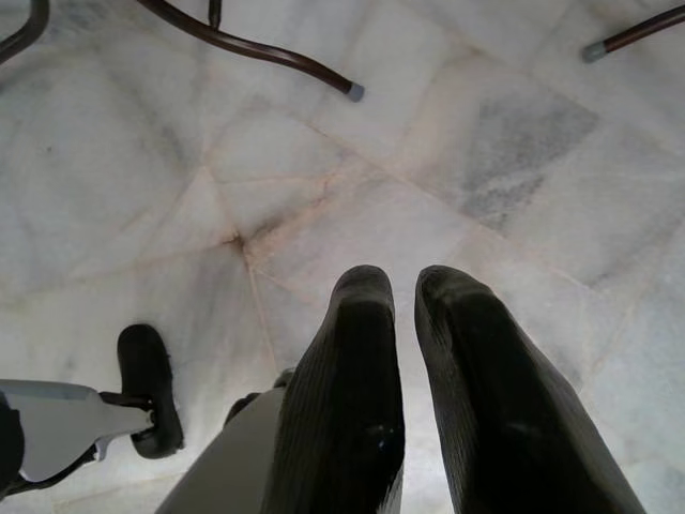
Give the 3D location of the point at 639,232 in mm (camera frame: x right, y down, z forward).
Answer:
(451, -32, 649)

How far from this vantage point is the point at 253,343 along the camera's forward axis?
0.653 metres

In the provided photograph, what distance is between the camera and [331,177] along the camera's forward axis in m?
0.686

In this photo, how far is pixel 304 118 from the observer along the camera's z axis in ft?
2.309

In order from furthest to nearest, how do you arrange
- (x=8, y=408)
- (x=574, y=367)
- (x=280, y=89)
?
(x=280, y=89) > (x=574, y=367) > (x=8, y=408)

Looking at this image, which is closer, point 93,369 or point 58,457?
point 58,457

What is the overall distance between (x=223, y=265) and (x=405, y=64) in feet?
1.451

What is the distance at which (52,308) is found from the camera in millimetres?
681

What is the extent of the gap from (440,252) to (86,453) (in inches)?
20.14

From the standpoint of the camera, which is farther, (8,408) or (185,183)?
(185,183)

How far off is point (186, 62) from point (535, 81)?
0.585m

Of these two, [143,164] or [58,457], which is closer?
[58,457]

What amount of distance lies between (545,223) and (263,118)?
478 millimetres

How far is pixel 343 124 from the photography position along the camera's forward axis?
699 mm

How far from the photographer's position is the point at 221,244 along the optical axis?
67.9cm

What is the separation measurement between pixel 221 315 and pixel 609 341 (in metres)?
0.583

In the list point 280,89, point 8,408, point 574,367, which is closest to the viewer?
point 8,408

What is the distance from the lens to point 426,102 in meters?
0.698

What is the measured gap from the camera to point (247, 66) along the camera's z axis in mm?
724

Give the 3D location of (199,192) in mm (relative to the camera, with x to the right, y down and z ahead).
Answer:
(-232, -100, 695)

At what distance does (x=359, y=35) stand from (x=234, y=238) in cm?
39.8

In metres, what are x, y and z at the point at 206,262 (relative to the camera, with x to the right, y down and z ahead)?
(-0.215, 0.014, 0.676)

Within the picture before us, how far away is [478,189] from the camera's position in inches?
26.41
